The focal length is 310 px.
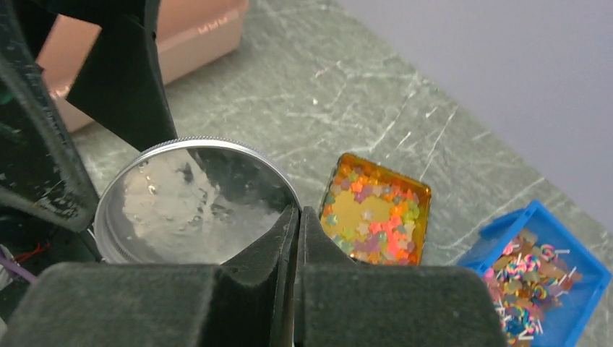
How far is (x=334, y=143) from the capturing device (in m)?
0.604

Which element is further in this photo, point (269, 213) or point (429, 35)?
point (429, 35)

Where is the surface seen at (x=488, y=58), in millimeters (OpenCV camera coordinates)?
(351, -227, 621)

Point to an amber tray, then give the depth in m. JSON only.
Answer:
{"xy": [339, 173], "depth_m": 0.565}

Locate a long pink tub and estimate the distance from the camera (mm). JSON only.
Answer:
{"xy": [203, 36], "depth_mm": 524}

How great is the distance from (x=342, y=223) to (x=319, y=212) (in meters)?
0.043

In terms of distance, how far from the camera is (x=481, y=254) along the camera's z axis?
1.572 ft

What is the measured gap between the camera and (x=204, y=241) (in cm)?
16.6

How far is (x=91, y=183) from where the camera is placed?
4.67 inches

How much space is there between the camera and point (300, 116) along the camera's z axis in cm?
61.5

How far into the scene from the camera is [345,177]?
1.857 ft

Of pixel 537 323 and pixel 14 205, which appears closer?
pixel 14 205

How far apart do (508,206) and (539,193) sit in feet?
0.312

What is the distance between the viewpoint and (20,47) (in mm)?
100

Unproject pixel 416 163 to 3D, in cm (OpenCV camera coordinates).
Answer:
(20.8, -1.7, 62.5)

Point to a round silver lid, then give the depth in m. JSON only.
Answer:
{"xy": [195, 199], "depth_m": 0.153}

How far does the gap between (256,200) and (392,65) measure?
26.41 inches

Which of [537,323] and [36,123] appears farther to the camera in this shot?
[537,323]

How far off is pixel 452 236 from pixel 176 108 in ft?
1.822

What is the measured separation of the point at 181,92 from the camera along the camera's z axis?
1.909 ft
